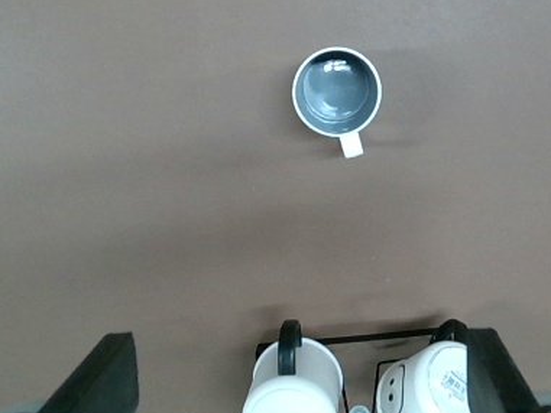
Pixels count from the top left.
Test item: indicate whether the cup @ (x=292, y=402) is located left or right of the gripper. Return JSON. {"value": "left"}
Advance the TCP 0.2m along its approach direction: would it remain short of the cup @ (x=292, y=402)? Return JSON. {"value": true}
